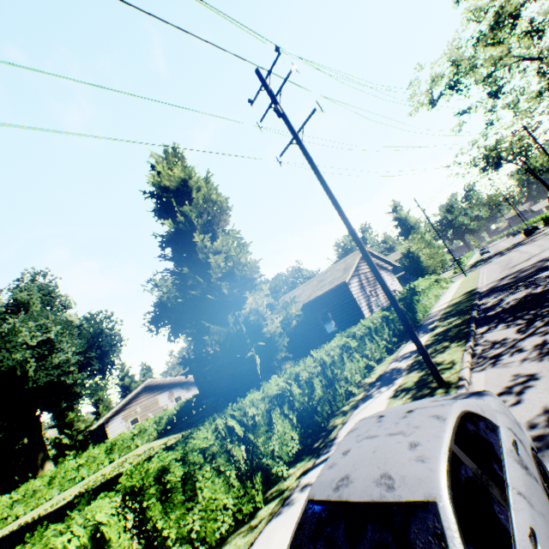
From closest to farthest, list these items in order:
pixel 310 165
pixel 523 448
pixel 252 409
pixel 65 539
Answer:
1. pixel 523 448
2. pixel 65 539
3. pixel 252 409
4. pixel 310 165

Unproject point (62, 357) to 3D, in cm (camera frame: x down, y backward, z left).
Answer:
(860, -2852, 2206)

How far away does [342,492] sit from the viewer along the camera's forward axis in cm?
246

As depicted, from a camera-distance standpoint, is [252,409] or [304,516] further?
[252,409]

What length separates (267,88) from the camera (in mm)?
9711

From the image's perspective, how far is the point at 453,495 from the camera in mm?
2021

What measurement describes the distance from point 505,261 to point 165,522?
37680mm

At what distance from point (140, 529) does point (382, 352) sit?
11.2 meters

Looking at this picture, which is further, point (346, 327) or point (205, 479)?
point (346, 327)

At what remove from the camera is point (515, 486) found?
93.0 inches

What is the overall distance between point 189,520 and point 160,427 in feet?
90.5

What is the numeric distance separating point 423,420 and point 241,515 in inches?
188

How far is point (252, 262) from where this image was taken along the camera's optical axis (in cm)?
1806

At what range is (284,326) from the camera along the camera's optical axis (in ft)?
59.5

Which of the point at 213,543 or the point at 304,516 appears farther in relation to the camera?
the point at 213,543

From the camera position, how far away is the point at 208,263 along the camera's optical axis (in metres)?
19.2

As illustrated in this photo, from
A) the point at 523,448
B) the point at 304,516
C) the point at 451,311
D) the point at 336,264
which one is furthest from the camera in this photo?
the point at 336,264

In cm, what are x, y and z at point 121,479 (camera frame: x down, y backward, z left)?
(377, -504, 281)

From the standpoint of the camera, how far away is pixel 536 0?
19.0m

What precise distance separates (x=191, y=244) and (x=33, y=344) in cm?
2103

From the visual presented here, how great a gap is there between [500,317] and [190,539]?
12647 mm

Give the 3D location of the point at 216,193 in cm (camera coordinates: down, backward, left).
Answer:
(-602, -2038, 430)

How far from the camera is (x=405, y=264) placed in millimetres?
28078
